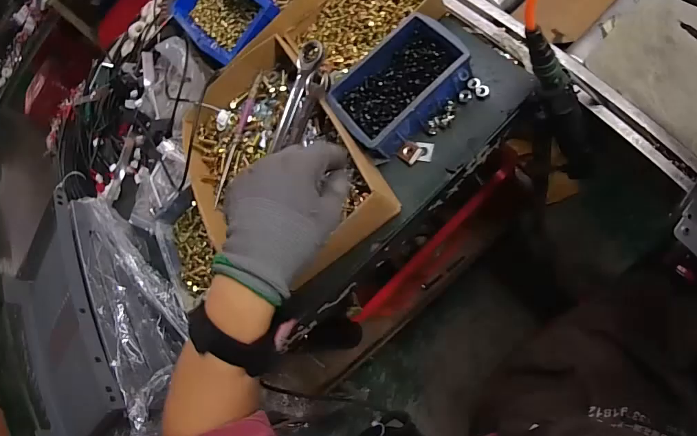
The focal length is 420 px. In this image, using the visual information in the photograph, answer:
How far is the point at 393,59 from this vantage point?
17.63 inches

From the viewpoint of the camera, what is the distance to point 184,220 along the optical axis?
0.522 meters

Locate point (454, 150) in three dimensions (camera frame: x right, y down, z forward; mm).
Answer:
(107, -68, 419)

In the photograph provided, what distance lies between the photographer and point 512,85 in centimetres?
40.1

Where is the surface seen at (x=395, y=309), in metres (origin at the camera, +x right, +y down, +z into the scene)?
(0.087, 0.179, 0.812)

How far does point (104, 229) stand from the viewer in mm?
484

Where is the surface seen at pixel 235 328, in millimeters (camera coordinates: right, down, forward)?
(-81, 79, 286)

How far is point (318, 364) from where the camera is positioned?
86.8 centimetres

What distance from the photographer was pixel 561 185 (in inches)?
37.58

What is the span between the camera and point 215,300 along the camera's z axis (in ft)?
0.943

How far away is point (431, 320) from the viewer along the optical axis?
3.775 feet

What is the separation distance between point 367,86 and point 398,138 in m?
0.071

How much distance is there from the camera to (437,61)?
0.415m
